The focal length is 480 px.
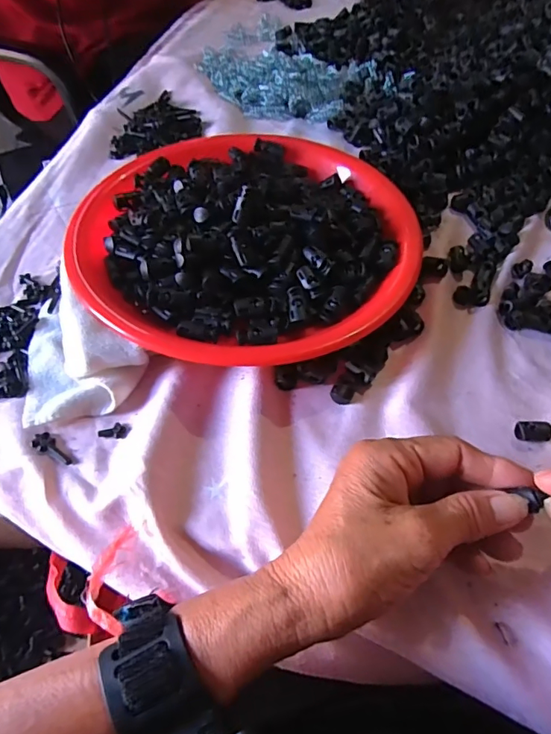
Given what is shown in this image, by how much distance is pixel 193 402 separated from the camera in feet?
1.04

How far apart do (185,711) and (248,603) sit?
0.160 ft

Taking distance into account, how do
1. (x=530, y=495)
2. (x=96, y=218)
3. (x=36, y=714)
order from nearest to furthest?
(x=36, y=714)
(x=530, y=495)
(x=96, y=218)

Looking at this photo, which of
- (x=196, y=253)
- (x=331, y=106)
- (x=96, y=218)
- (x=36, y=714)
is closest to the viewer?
(x=36, y=714)

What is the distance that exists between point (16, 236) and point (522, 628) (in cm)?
44.8

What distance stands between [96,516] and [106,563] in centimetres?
2.9

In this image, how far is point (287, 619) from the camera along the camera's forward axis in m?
0.20

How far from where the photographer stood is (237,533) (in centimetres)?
27.3

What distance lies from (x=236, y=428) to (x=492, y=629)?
0.18 meters

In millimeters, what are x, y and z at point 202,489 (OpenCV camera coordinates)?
(-44, 74, 292)

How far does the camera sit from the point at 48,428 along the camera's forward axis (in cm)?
31.1

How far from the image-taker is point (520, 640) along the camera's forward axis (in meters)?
0.25

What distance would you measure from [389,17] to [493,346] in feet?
1.46

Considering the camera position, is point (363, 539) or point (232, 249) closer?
point (363, 539)

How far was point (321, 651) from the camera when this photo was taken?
270 mm

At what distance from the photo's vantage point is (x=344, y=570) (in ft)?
0.66

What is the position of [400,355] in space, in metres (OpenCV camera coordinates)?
(0.089, -0.008, 0.343)

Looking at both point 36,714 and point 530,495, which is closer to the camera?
point 36,714

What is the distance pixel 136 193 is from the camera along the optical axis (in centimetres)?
39.6

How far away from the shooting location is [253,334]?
32.1cm

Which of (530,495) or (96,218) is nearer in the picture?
(530,495)

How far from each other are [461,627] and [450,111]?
1.370ft

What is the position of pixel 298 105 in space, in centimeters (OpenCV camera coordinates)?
(2.3, -26.6, 49.2)
